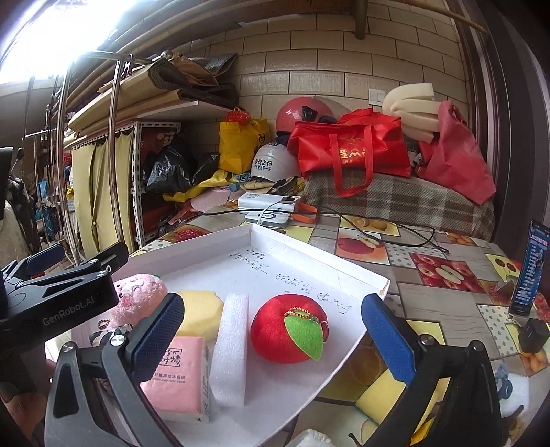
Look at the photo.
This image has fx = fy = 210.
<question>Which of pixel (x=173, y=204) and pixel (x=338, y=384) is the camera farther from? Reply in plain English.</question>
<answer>It's pixel (x=173, y=204).</answer>
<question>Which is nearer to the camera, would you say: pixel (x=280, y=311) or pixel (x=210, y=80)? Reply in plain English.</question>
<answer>Pixel (x=280, y=311) is nearer.</answer>
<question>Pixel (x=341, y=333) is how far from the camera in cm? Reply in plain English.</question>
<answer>Its depth is about 19.7 centimetres.</answer>
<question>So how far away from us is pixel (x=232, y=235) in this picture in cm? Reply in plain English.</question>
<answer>34.3 centimetres from the camera.</answer>
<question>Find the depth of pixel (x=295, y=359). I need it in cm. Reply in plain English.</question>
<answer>Close to 14.3 centimetres.</answer>
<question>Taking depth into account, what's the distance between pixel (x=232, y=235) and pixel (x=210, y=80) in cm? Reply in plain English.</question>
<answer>Somewhere around 87.5 centimetres.</answer>
